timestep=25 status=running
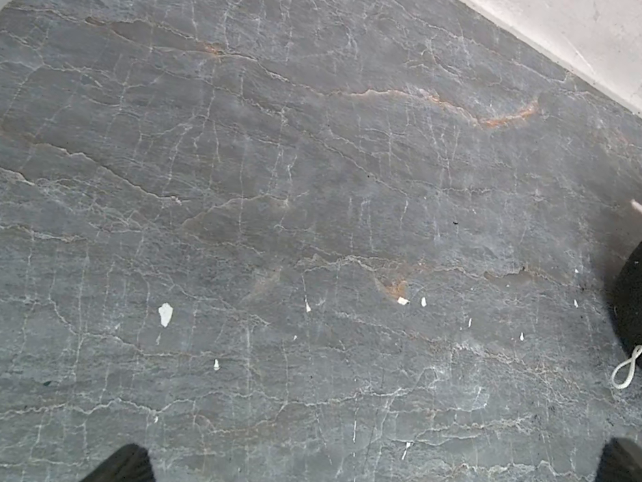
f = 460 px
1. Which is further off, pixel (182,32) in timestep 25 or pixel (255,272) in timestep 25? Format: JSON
{"answer": "pixel (182,32) in timestep 25"}
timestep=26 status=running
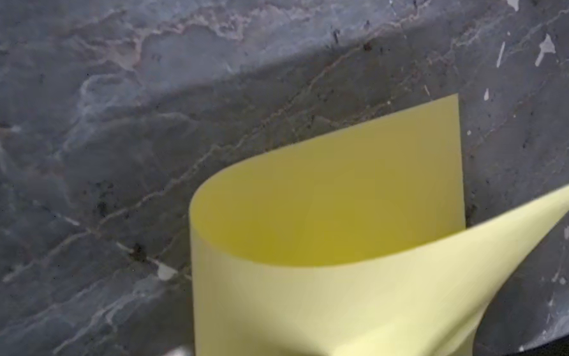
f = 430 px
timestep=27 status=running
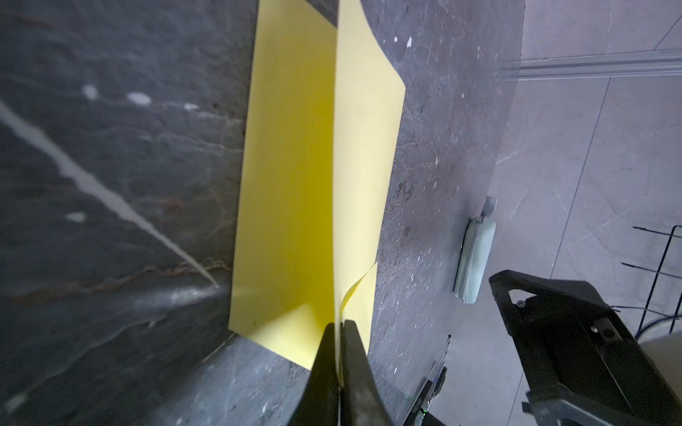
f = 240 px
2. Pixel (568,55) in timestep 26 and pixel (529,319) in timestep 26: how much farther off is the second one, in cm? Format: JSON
{"answer_cm": 2.2}
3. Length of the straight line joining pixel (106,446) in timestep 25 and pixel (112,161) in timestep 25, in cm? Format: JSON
{"answer_cm": 13.0}
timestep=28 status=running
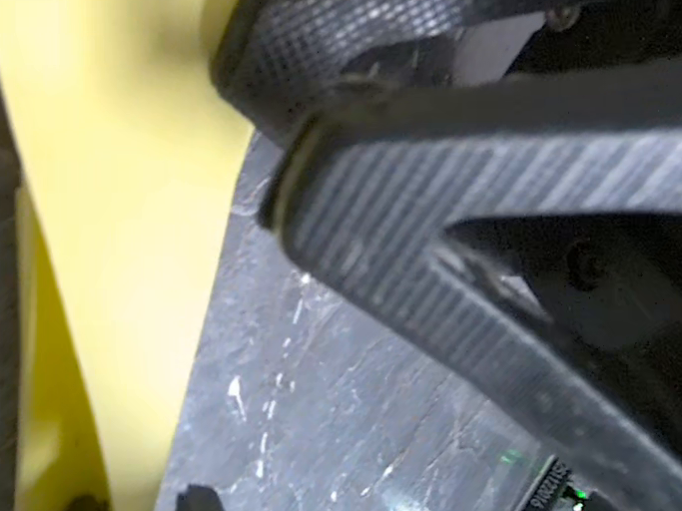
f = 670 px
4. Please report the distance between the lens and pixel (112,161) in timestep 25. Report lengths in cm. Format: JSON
{"answer_cm": 25.6}
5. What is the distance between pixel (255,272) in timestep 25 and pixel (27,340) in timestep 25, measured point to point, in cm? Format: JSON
{"answer_cm": 10.2}
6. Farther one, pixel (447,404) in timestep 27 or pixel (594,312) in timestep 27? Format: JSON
{"answer": "pixel (447,404) in timestep 27"}
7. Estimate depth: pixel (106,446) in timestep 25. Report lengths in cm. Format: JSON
{"answer_cm": 21.4}
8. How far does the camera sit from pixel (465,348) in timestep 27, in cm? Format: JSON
{"answer_cm": 69.3}
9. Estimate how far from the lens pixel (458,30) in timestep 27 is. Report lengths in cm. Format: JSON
{"answer_cm": 18.7}
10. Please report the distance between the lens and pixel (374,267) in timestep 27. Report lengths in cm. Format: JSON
{"answer_cm": 16.2}
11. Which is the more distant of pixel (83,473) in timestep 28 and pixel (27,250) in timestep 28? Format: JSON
{"answer": "pixel (83,473) in timestep 28"}
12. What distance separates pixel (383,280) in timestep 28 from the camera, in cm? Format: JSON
{"answer_cm": 7.1}
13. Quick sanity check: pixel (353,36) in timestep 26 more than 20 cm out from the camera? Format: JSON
{"answer": false}
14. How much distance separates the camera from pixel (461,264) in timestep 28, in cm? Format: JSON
{"answer_cm": 7.5}
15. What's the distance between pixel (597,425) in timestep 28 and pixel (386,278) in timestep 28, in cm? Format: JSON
{"answer_cm": 3.2}
